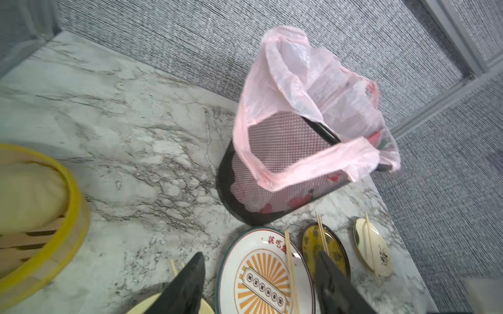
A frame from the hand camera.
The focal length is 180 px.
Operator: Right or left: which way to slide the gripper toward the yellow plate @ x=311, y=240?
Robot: right
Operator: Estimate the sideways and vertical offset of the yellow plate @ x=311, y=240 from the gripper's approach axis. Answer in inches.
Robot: right: 5.2 in, down: 10.4 in
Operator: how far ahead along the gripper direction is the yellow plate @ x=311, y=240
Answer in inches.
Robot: approx. 9.2 in
